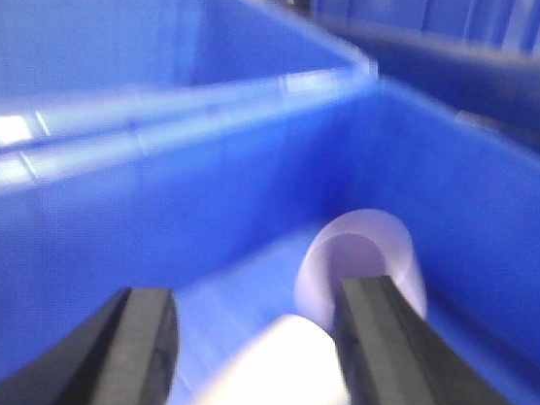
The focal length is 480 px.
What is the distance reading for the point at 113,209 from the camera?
29.4cm

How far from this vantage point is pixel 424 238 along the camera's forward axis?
47.4cm

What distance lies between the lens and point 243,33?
61.8 centimetres

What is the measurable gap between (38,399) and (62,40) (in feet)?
1.878

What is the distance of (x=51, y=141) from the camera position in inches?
11.52

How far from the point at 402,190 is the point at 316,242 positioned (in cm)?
13.7

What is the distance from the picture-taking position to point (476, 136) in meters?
0.412

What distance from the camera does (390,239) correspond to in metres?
0.357

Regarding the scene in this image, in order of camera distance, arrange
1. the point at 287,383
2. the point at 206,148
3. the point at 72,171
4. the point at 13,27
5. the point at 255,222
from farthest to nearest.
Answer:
the point at 13,27
the point at 255,222
the point at 206,148
the point at 287,383
the point at 72,171

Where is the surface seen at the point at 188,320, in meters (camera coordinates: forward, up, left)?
(0.390, -0.095, 0.065)

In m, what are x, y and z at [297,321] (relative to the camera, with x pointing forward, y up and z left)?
(0.317, -0.078, -0.018)

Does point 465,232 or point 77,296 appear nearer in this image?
point 77,296

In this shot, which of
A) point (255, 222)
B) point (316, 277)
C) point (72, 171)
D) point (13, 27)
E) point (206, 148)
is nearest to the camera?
point (72, 171)

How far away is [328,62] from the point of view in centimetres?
52.9

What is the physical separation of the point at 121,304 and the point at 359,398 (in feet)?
0.168

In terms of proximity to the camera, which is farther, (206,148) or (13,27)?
(13,27)

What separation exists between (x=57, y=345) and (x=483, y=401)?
0.071m

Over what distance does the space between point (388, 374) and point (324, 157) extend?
372 millimetres

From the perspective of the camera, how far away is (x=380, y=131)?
46.8cm

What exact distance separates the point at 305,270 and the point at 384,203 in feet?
0.533

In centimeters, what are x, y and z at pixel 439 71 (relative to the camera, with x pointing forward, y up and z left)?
(52.5, 14.2, -18.4)

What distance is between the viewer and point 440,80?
0.527m

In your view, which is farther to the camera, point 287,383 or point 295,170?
point 295,170
